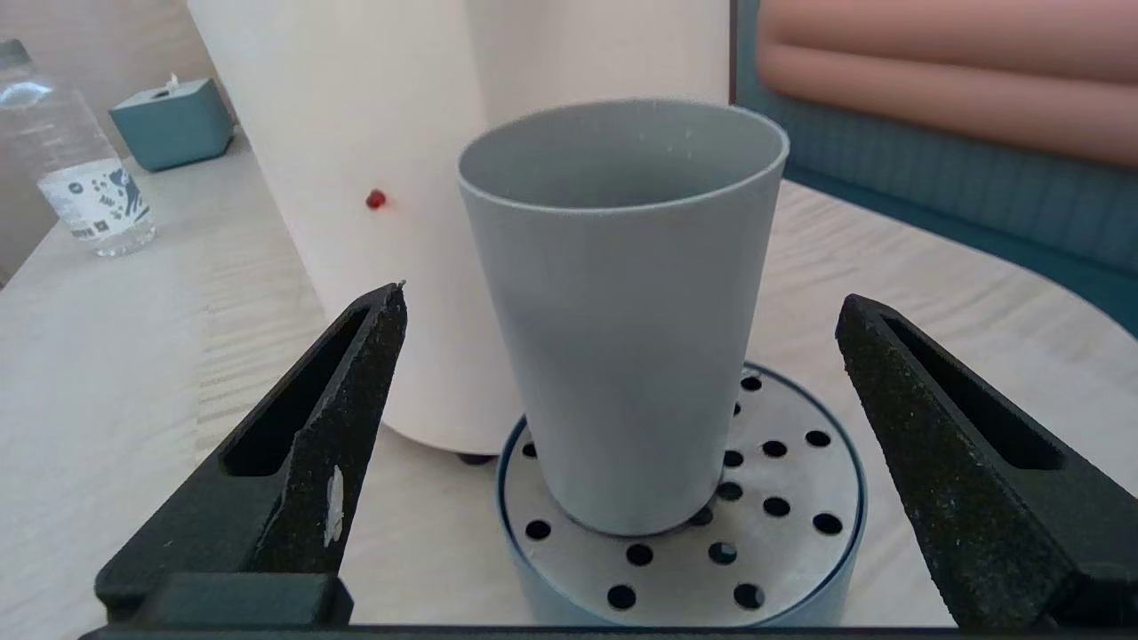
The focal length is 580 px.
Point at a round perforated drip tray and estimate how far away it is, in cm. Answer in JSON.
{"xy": [752, 565], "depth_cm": 16.5}
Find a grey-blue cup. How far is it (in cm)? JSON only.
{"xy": [622, 189], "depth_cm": 17.4}
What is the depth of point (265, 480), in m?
0.079
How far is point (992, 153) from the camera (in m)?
0.924
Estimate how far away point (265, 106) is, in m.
0.194
